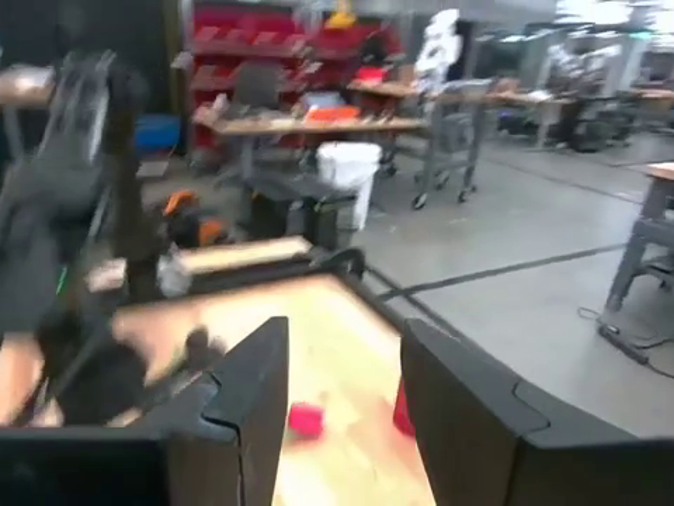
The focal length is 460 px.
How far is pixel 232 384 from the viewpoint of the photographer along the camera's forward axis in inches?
2.72

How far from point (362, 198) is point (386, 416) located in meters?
2.885

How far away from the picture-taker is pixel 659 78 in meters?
5.678

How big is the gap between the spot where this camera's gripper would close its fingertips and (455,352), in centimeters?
3.0

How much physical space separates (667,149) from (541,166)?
1.819 metres

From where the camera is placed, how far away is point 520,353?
88.10 inches

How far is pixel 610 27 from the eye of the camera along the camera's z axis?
18.005 feet

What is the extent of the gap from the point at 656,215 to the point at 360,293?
7.762 ft

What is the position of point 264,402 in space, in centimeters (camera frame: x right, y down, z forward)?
(-1.1, 2.3, 6.9)

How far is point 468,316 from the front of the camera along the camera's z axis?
2508 millimetres

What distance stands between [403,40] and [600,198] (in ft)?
8.665

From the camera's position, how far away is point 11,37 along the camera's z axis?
324.9 cm

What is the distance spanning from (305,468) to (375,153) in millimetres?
2939

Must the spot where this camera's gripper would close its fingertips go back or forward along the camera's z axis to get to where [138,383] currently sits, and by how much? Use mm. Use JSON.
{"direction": "forward", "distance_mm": 170}

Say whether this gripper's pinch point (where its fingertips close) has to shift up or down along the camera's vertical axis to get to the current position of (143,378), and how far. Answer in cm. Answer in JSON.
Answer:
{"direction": "down", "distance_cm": 6.2}

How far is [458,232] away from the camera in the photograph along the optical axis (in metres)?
3.678

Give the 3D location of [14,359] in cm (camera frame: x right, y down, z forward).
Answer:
(-46.5, 15.3, 61.8)

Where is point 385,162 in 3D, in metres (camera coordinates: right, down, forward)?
(0.492, -0.940, 4.768)

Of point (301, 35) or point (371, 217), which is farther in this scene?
point (301, 35)

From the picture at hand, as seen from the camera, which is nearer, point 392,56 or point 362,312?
point 362,312

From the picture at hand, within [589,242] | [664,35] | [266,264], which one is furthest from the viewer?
[664,35]

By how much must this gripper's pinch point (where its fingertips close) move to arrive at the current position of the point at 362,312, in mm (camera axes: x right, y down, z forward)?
(42, 89, 715)

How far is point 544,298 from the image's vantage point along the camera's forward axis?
2.763m

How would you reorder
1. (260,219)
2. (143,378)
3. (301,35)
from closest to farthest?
(143,378)
(260,219)
(301,35)

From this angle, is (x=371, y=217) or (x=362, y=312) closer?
(x=362, y=312)

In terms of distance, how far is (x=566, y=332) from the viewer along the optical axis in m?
2.445

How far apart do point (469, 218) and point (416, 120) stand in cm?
97.1
